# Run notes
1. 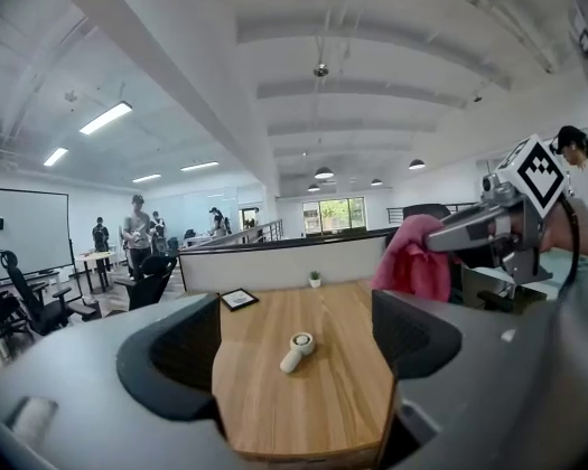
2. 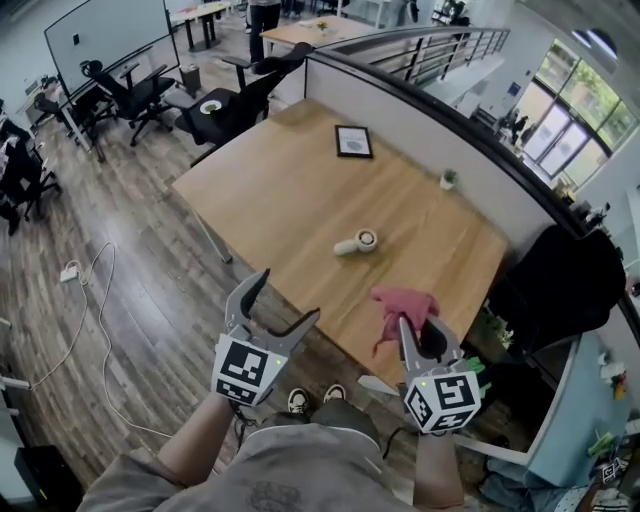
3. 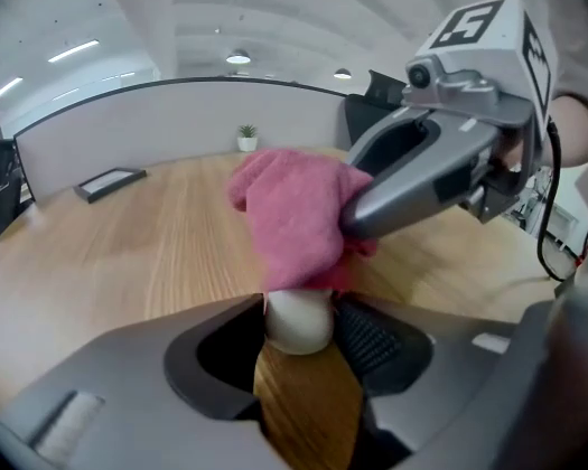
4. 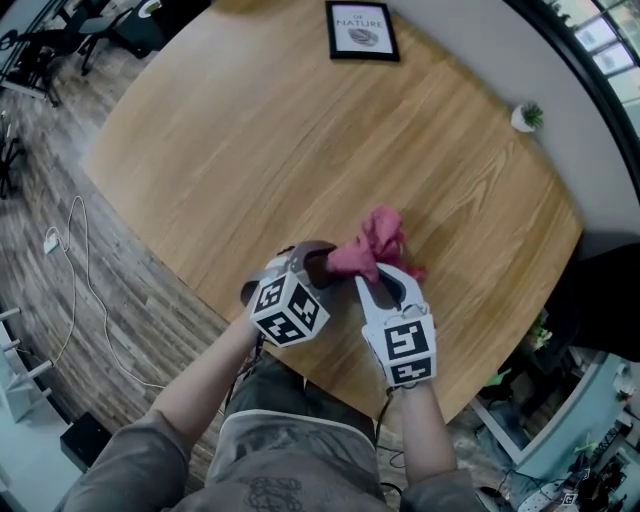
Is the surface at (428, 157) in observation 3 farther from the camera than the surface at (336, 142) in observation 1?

nope

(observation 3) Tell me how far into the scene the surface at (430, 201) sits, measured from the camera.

0.2 ft

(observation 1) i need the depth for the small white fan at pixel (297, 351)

1.5 ft

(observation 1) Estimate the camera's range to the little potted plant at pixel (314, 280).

3.1 ft

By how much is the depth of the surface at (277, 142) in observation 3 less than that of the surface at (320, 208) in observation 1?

17.9 ft

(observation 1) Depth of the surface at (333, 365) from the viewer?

1.4 ft

